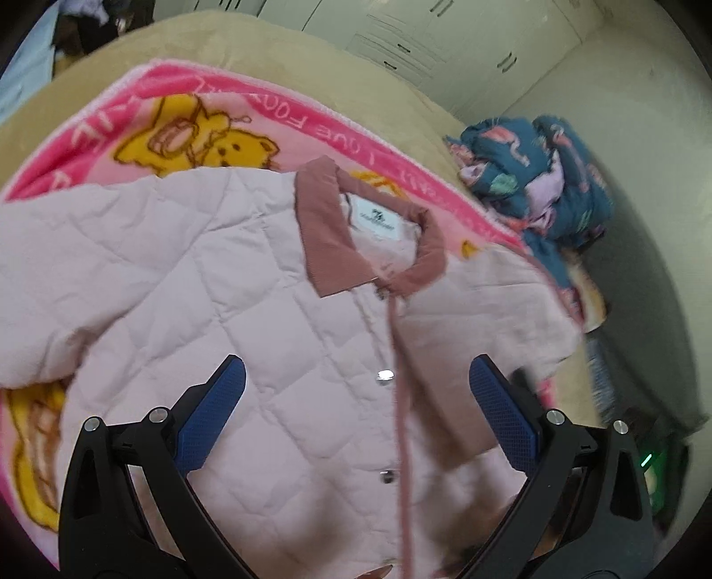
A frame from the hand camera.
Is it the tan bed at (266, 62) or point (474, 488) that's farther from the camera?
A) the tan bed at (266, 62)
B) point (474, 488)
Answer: A
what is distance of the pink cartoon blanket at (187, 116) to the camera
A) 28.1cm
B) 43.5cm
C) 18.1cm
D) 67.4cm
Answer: A
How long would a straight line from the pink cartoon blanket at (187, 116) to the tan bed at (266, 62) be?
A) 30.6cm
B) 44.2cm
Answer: B
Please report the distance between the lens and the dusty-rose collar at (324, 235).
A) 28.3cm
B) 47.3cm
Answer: A
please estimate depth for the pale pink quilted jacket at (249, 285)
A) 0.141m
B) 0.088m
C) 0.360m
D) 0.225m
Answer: D
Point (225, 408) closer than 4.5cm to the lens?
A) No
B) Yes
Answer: A
